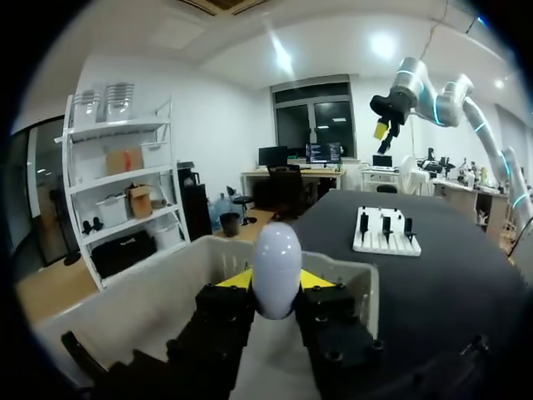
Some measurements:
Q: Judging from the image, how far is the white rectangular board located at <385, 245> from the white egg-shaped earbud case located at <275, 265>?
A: approximately 0.328m
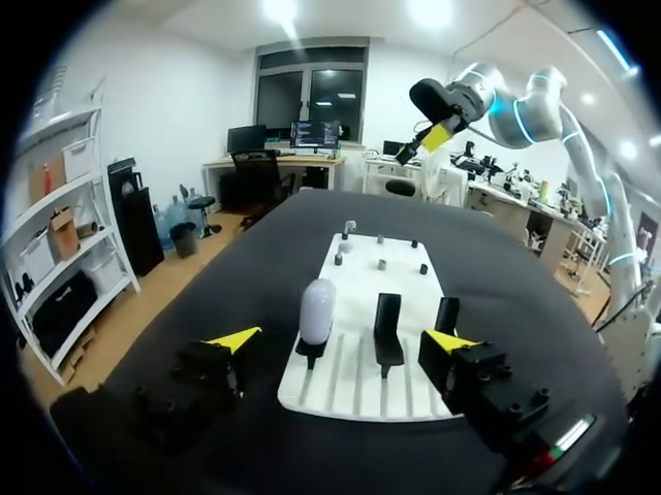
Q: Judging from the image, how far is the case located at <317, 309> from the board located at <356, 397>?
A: approximately 0.074m
